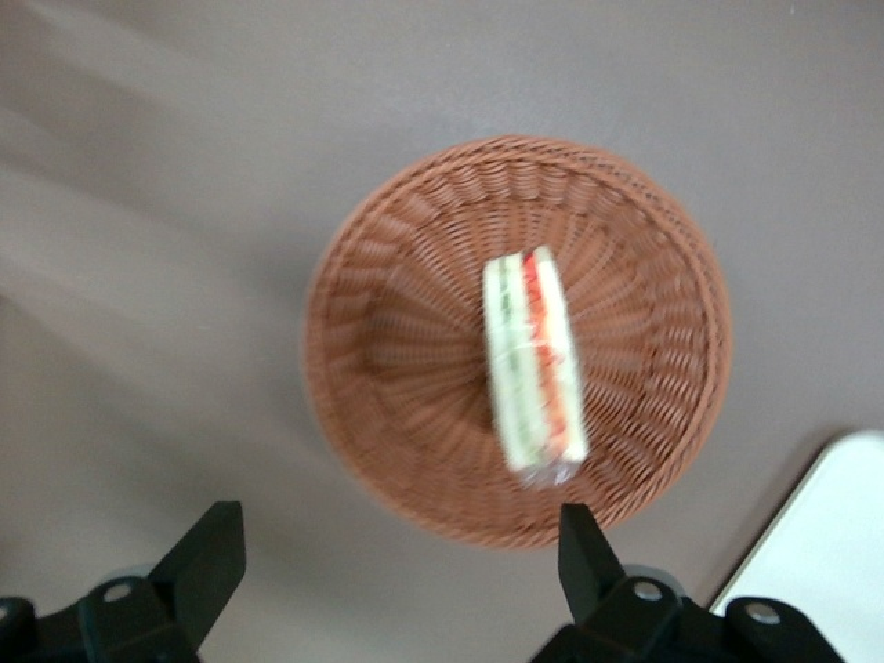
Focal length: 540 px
Can u tell how long the sandwich is Answer: 156 millimetres
Which is farther out, the tray or the sandwich? Answer: the tray
How far is the tray at pixel column 829, row 554 away from the basket at pixel column 373, row 347? Answer: 414 millimetres
